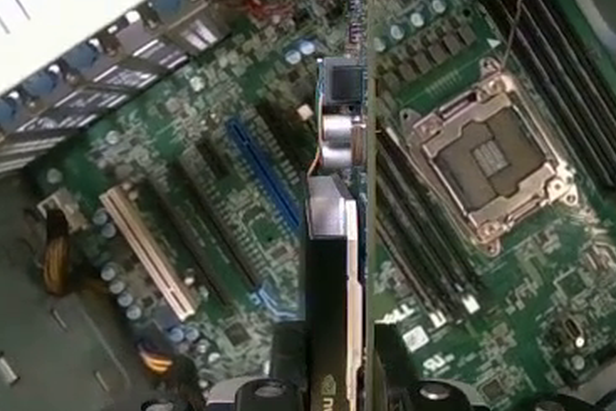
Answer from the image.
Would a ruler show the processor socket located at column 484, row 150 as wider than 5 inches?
Nope.

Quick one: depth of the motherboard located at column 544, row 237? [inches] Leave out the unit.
15

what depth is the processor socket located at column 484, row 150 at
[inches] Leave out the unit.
15

